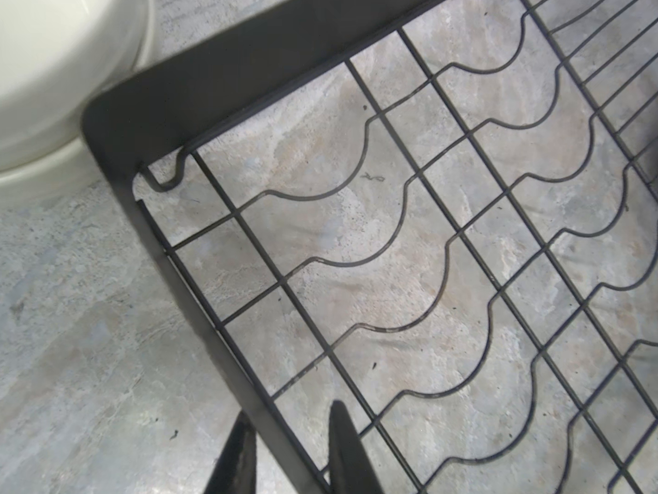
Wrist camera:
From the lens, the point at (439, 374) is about 18.0 cm away.
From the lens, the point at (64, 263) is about 12.9 cm away.
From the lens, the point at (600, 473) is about 20.3 cm away.
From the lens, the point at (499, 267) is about 19.9 cm away.
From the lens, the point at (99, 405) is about 12.7 cm away.
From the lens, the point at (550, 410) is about 19.8 cm away.
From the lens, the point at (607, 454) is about 20.6 cm away.
